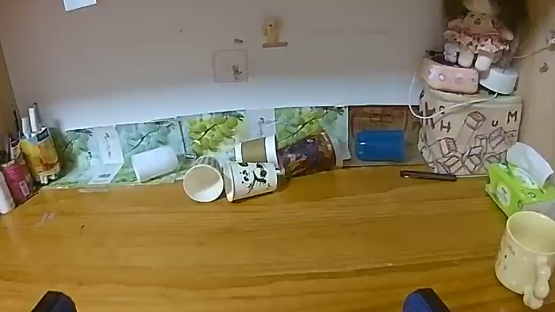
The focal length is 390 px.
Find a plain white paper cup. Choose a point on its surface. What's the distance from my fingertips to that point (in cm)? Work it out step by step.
Where the fingertips would meet: at (244, 287), depth ≈ 12.9 cm
Plain white paper cup: at (204, 183), depth ≈ 73.1 cm
Forward = object depth − fingertip depth = 73.1 − 12.9 = 60.2 cm
Right of the fingertips ≈ -7.0 cm
Down from the fingertips ≈ -3.0 cm
Distance = √(forward² + right² + down²) = √(60.2² + (-7.0)² + (-3.0)²) = 60.7 cm
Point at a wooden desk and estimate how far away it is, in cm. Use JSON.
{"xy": [235, 259], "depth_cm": 57.9}
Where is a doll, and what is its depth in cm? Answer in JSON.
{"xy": [478, 22], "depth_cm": 59.2}
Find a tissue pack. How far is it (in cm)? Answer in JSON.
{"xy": [522, 190], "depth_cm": 51.6}
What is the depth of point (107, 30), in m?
0.770
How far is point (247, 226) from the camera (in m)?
0.651
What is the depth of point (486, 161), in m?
0.667
